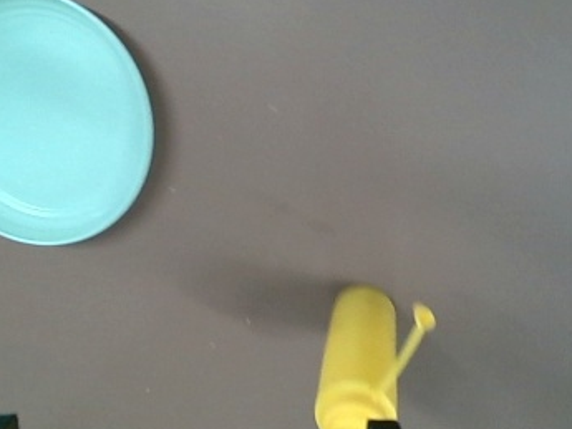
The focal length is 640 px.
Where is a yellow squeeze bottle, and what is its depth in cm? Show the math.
Position in the image: (362, 366)
Edge pixels: (322, 364), (395, 394)
Span in the image = √((395 - 322)² + (394 - 364)²) = 79 px
Actual span ≈ 5.0 cm
Distance = focal length × actual span / span in the image = 640 × 5.0 / 79 = 40.5 cm
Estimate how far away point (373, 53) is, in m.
0.439
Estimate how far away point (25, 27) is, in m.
0.479
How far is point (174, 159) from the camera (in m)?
0.494
